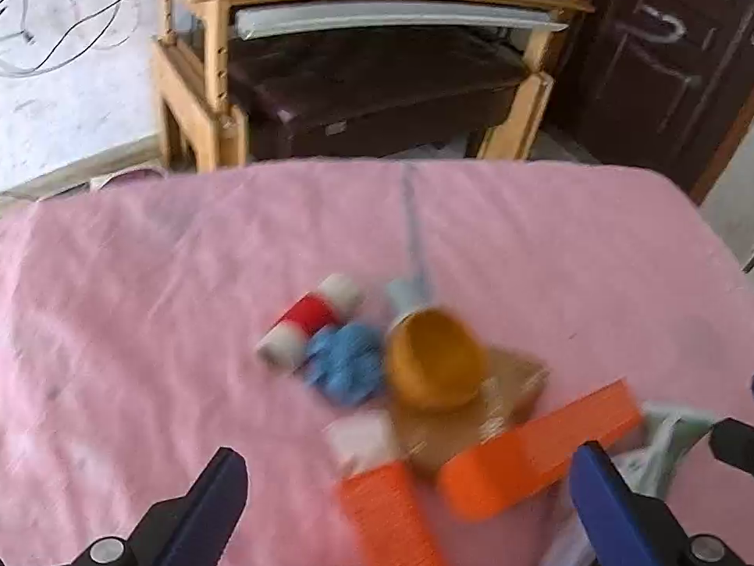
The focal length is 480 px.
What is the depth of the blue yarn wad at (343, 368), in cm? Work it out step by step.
Actual span: about 3.4 cm
Edge pixels: (341, 326), (346, 406)
Span in the image = sqrt((346 - 341)^2 + (406 - 326)^2) = 80 px
Depth = focal length * actual span / span in the image = 480 * 3.4 / 80 = 20.4 cm
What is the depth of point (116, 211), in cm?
24.6
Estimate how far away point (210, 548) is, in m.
0.086
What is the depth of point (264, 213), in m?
0.272
